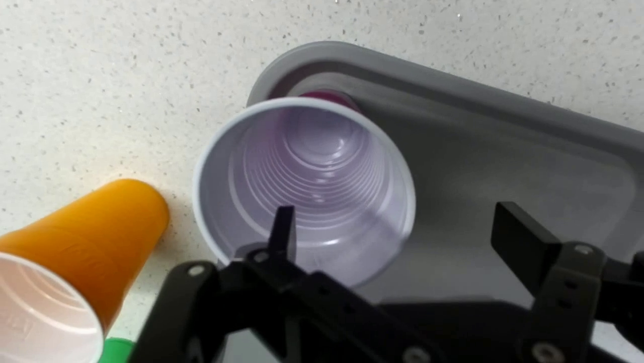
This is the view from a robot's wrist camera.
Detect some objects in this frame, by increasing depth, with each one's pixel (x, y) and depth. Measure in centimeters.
- orange plastic cup: [66, 276]; 18.4 cm
- gray plastic tray: [468, 146]; 25.9 cm

